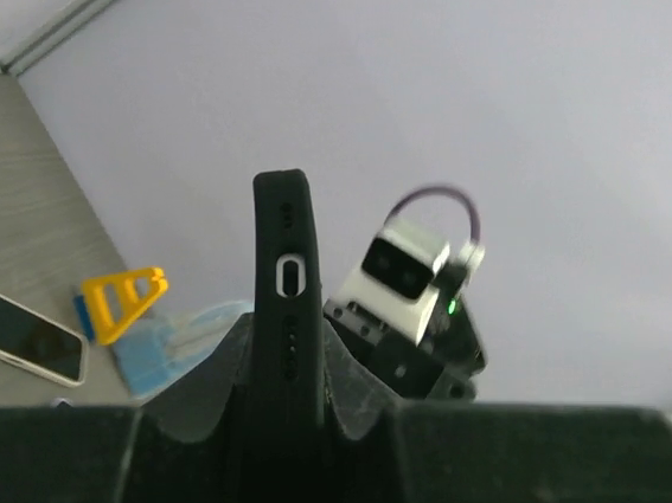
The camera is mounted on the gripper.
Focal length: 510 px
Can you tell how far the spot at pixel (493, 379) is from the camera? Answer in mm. 885
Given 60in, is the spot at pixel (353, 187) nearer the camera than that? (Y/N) Y
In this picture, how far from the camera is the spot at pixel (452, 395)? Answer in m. 0.303
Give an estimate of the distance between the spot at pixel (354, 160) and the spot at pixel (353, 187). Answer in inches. 1.7
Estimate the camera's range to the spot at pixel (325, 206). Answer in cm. 84.3
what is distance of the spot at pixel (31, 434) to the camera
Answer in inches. 1.2
